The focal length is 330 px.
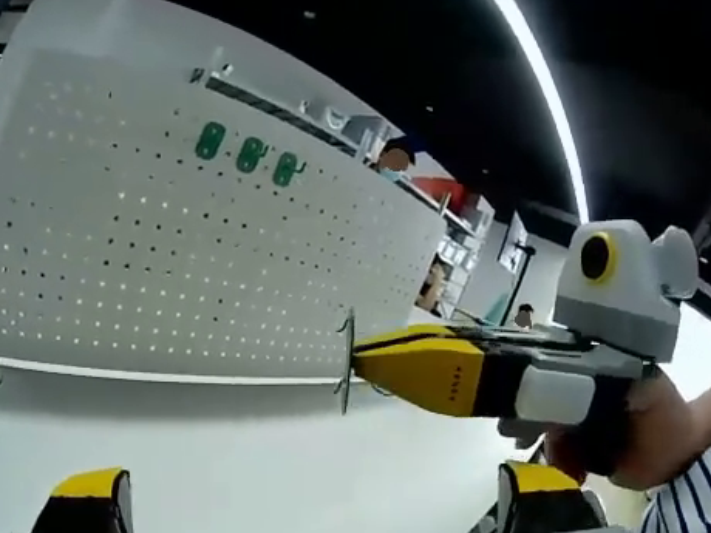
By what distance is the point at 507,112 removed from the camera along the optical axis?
107.95 inches

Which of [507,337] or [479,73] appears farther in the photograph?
[479,73]

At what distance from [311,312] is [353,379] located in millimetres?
205

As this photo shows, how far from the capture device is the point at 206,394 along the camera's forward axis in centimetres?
38.6

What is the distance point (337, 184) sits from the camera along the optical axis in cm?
45.5

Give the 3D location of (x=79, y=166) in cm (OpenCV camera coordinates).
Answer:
(-27.3, -11.9, 23.7)

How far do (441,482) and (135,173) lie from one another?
560 mm

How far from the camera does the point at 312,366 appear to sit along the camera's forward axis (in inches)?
21.22

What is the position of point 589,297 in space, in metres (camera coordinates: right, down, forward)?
(0.126, 0.010, 0.141)

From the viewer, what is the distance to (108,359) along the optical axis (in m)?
0.308

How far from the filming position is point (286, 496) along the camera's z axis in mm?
269

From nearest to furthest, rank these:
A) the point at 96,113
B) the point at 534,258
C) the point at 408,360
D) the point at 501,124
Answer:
1. the point at 408,360
2. the point at 96,113
3. the point at 501,124
4. the point at 534,258

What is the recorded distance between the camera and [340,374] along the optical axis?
59.1cm

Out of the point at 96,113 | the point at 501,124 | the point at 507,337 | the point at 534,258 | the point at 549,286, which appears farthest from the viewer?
the point at 534,258

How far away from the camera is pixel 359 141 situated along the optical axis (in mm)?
2907

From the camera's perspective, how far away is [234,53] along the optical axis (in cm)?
232.0

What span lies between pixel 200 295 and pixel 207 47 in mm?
2836

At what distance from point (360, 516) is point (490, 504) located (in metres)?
0.234

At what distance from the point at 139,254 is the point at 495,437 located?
2.423 ft

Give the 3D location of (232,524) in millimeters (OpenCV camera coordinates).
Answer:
(-103, 225, 207)

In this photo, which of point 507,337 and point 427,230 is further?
point 427,230

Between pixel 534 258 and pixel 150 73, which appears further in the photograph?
pixel 534 258

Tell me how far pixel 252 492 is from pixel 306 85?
333.5cm
